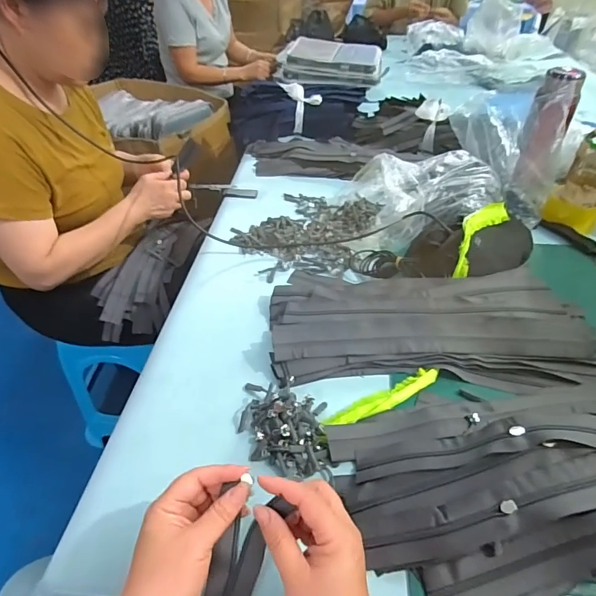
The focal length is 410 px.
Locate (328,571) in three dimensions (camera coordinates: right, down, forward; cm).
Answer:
(2.2, 19.6, 29.5)

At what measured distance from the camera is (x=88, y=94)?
2.940 feet

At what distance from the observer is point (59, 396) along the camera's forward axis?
1.238 m

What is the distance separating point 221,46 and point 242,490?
1.772m

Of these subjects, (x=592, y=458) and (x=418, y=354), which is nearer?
(x=592, y=458)

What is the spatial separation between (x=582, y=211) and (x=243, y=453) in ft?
2.415

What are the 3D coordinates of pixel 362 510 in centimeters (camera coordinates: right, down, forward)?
(6.3, 20.9, 40.4)

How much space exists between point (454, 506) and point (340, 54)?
1296 mm

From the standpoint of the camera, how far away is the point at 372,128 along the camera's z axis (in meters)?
1.072

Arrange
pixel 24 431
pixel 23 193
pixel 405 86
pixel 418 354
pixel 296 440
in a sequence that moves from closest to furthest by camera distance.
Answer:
1. pixel 296 440
2. pixel 418 354
3. pixel 23 193
4. pixel 24 431
5. pixel 405 86

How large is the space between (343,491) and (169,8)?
173.7 cm

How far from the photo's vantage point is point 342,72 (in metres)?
1.236

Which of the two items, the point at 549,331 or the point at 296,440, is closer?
the point at 296,440

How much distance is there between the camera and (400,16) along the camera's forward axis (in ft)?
6.607

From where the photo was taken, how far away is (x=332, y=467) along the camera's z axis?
0.447 metres

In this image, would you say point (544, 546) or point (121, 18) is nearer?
point (544, 546)

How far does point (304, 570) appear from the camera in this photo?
0.298 meters

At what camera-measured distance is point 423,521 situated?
38.0cm

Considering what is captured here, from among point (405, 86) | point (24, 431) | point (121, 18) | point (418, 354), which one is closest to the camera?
point (418, 354)

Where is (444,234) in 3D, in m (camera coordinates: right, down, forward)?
(0.225, -0.098, 0.631)

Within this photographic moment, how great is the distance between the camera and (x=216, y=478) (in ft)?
1.129

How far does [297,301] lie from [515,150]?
0.510 meters
